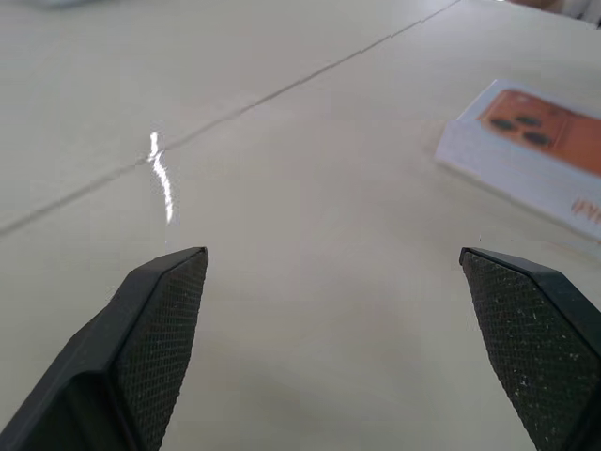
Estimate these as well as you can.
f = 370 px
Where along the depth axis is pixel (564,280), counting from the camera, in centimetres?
Somewhere near 7.3 centimetres.
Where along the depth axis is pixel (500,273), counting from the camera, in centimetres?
Somewhere near 8.4 centimetres.
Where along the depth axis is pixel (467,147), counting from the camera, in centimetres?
Somewhere near 21.9 centimetres.
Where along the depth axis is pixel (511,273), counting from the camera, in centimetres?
Somewhere near 7.9 centimetres.
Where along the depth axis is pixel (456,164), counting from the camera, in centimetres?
Somewhere near 22.6 centimetres.
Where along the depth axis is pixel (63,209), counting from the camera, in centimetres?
Somewhere near 17.2 centimetres.
